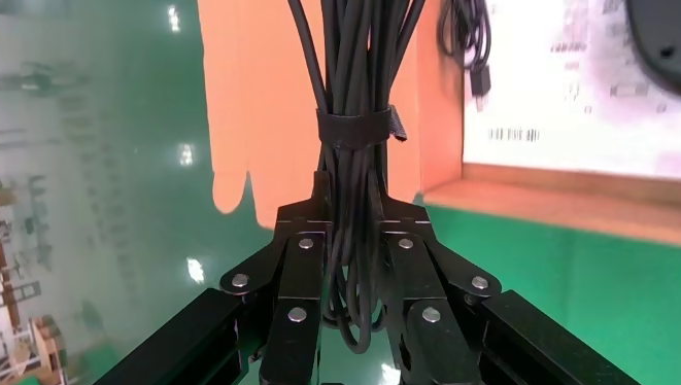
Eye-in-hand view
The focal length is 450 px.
Point to a black strap, then give the depth in millimeters. Answer "missing" if you can't see it.
column 355, row 126, 139 mm
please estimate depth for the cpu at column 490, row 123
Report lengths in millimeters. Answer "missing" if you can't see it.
missing
From point column 550, row 96, how far is point column 560, row 372, in millimeters?
Roughly 225 mm.
hey which is further back, point column 422, row 247 or point column 679, row 26
I think point column 679, row 26.
